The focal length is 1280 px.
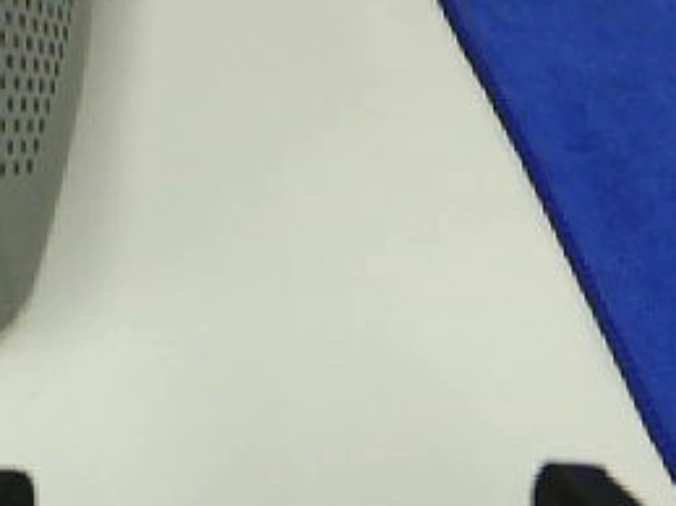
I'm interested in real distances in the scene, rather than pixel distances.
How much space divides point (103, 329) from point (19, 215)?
0.162ft

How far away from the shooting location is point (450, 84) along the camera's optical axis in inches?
20.28

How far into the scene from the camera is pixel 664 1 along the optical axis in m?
0.534

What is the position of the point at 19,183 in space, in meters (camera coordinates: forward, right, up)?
(0.439, -0.110, 0.024)

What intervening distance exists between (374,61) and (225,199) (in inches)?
3.64

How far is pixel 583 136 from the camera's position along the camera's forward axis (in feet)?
1.605

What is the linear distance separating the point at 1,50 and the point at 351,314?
0.148 meters

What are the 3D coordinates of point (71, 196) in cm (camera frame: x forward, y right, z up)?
(48.9, -10.2, 2.2)

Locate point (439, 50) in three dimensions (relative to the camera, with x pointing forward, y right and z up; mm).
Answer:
(529, 42, 83)

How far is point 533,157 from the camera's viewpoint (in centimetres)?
48.5

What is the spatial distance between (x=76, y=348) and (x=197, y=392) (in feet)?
0.157

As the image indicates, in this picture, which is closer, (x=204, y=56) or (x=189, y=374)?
(x=189, y=374)

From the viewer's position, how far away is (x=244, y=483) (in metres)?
0.408

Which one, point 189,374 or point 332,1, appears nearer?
point 189,374

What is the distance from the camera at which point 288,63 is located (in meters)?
0.529

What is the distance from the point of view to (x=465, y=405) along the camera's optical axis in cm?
42.2

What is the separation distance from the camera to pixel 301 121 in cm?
50.8

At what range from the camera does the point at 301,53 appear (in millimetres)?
533

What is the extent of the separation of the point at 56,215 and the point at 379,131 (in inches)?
5.07

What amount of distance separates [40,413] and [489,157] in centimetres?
19.0
